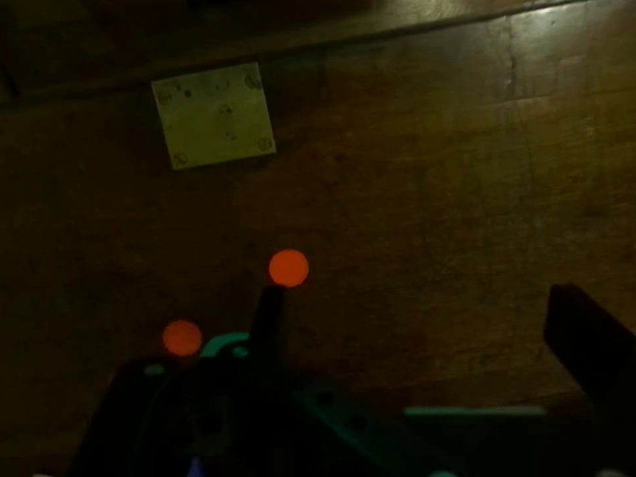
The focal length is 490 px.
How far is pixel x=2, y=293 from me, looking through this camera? The depth is 40.4cm.
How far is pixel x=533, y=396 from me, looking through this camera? The depth is 42.5cm.
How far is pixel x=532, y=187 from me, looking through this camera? The depth is 37.8cm.
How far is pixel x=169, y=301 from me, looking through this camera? The depth is 40.7cm.
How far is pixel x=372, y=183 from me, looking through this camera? The depth is 37.8cm.
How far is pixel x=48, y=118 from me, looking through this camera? The depth is 36.4cm.
